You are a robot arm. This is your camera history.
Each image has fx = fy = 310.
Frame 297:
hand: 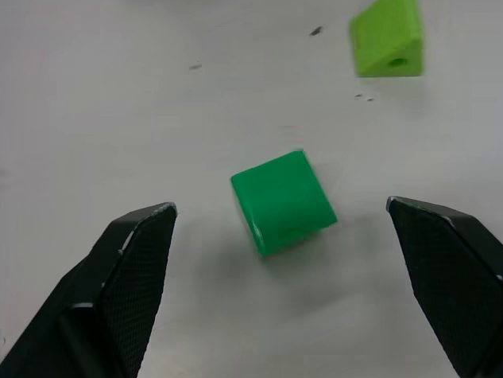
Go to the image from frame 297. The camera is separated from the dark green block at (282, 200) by 0.110 m.
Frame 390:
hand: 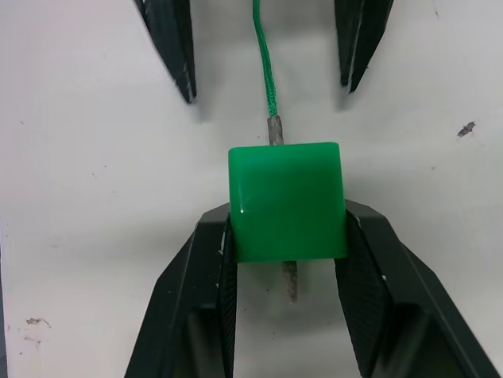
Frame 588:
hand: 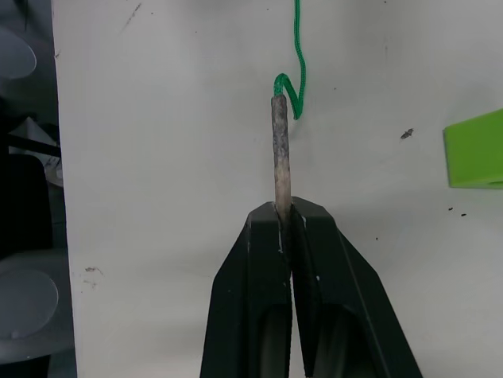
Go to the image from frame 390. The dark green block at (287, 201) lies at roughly 0.078 m from the camera.
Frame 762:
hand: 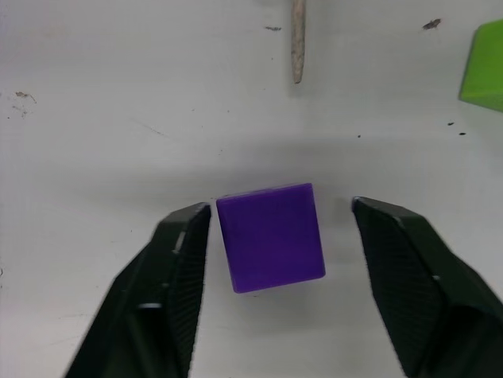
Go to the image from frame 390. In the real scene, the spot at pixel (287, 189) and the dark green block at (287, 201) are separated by 0.003 m, point to point.
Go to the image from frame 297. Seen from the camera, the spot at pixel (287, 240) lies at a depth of 0.107 m.
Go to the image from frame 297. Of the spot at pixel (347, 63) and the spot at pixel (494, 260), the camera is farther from the spot at pixel (347, 63).
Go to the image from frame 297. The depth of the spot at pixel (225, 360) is 0.096 m.
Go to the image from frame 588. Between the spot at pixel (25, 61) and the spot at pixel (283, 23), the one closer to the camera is the spot at pixel (283, 23).
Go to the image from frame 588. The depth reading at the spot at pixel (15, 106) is 0.315 m.
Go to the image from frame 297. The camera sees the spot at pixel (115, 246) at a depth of 0.066 m.
